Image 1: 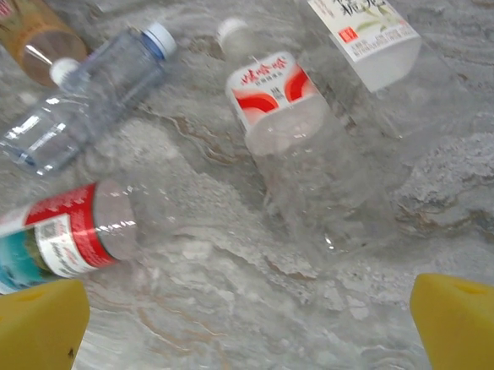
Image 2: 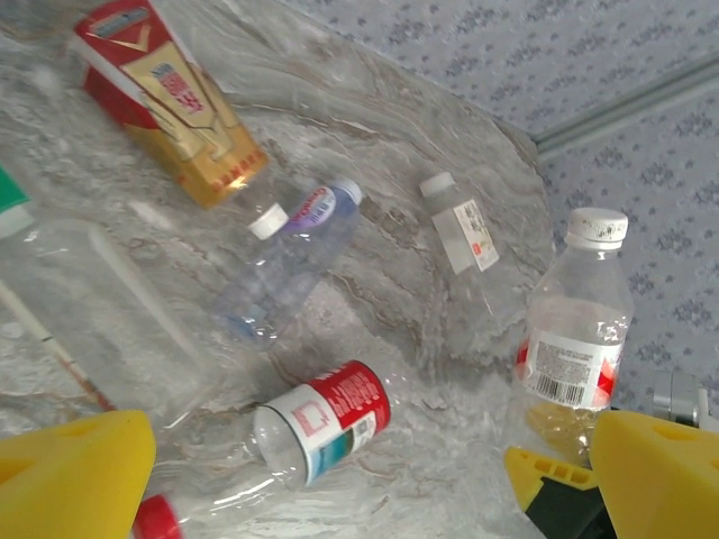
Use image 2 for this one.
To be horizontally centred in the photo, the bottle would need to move left.
